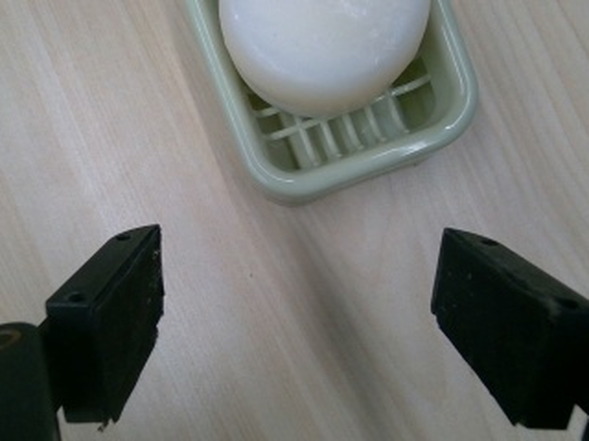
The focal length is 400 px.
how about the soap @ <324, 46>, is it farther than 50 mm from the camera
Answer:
Yep
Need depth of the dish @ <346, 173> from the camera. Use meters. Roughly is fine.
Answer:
0.14 m
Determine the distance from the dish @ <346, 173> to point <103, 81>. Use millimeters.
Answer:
116 mm
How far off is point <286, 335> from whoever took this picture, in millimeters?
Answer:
170 mm
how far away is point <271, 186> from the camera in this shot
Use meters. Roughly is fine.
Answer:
0.14 m
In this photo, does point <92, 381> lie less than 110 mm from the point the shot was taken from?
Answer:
Yep
